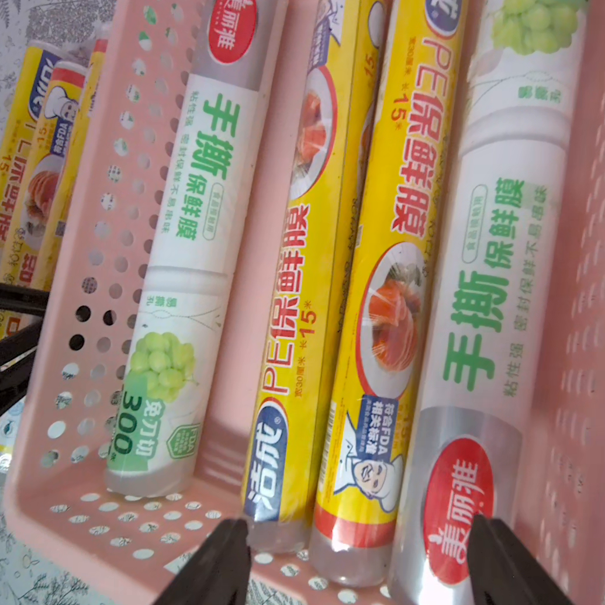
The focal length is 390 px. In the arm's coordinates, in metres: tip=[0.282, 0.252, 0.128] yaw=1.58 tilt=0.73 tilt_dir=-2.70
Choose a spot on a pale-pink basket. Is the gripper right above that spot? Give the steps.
Pale-pink basket: at (118, 541)
Where the gripper would land: (419, 487)
Gap right in the image ≈ -0.141 m
Gap up in the image ≈ -0.030 m
Image right, in the arm's axes = (cos(yaw), sin(yaw)) = (cos(1.58), sin(1.58)) = (-0.009, 1.000)
Image up, in the arm's axes = (-sin(yaw), cos(yaw)) = (-1.000, -0.009)
Move = gap right × image right + gap up × image up = -0.141 × (-0.009, 1.000) + (-0.030) × (-1.000, -0.009) = (0.031, -0.141) m
New position = tip + move = (0.282, 0.252) + (0.031, -0.141) = (0.313, 0.111) m
Distance to move = √(0.031² + (-0.141)²) = 0.144 m
Lined up (within 0.02 m)? 0.144 ≥ 0.02, so no
